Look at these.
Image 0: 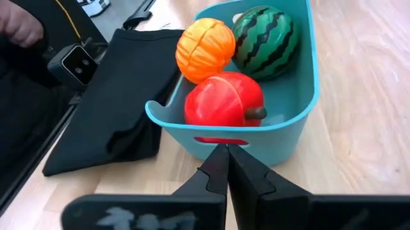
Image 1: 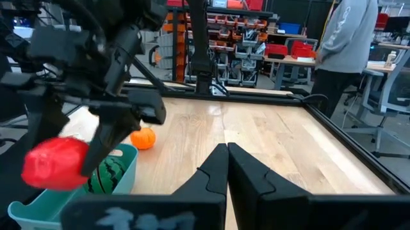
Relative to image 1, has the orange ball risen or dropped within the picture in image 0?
risen

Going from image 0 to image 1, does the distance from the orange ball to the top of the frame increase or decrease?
increase

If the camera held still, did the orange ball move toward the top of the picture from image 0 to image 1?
no

